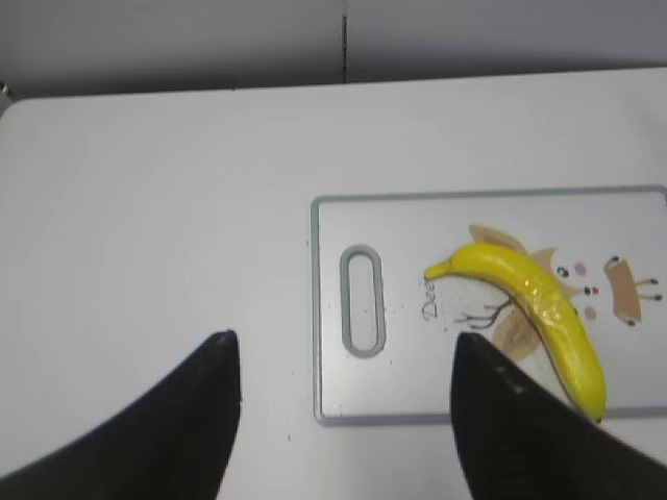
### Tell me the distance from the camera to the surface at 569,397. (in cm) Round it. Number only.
45

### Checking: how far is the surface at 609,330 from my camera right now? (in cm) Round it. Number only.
47

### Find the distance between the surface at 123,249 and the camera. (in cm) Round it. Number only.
52

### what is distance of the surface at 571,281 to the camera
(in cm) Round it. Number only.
49

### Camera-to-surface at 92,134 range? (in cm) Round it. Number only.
57

